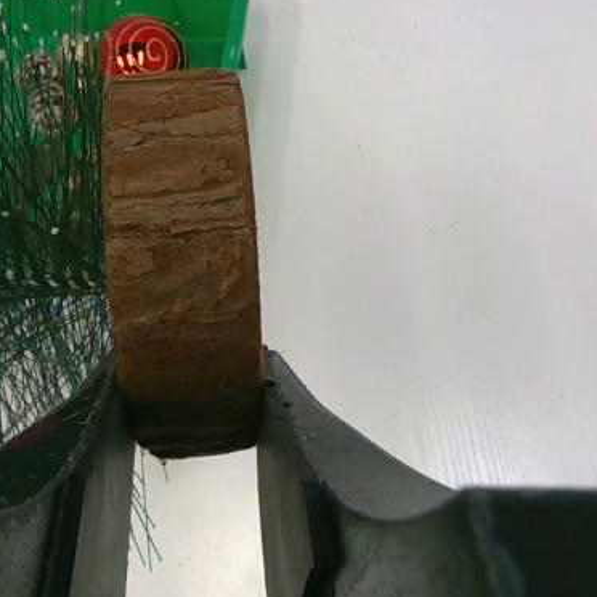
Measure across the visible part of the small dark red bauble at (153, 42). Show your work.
Physical size ≈ 5.9 cm
Endpoints: (103, 46), (181, 40)
Size in the image = √((181 − 103)² + (46 − 40)²) = 78 px
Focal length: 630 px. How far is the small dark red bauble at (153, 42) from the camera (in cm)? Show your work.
Depth = focal length × physical size / size in the image = 630 × 5.9 / 78 = 47.7 cm
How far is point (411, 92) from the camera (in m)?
0.49
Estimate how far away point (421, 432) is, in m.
0.41
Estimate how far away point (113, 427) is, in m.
0.10
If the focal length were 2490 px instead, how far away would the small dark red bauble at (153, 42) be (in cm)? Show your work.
Depth = focal length × physical size / size in the image = 2490 × 5.9 / 78 = 188.3 cm
